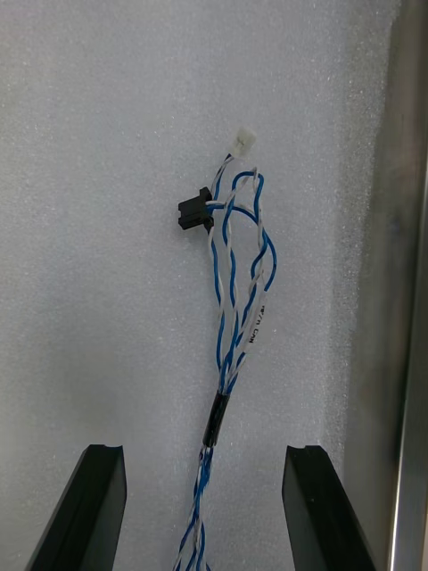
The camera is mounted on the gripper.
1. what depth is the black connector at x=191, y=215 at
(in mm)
I'd estimate 106 mm.
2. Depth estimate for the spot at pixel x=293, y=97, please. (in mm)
111 mm, roughly.
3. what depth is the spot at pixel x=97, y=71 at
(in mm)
103 mm from the camera.
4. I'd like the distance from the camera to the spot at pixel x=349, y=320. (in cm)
Around 12.3 cm.
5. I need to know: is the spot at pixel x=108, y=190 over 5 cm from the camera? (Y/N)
Y
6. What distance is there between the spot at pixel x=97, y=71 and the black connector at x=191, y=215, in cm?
About 5.0 cm, straight-line.
